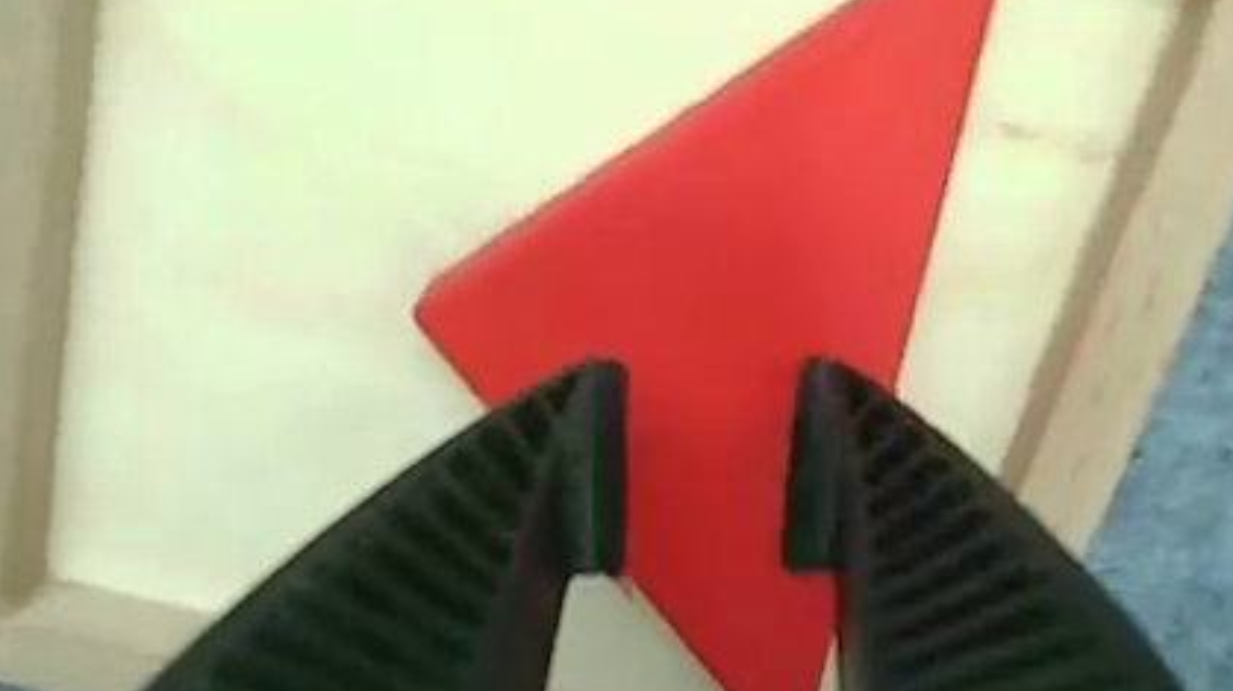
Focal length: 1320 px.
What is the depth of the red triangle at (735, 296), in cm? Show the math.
Actual size ≈ 4.1 cm
Edge pixels: (498, 235), (905, 340)
Size in pixels = √((905 - 498)² + (340 - 235)²) = 420 px
Distance = focal length × actual size / size in pixels = 1320 × 4.1 / 420 = 12.9 cm
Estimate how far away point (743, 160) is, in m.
0.124
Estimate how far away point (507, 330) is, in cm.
13.1
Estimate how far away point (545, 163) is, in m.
0.132
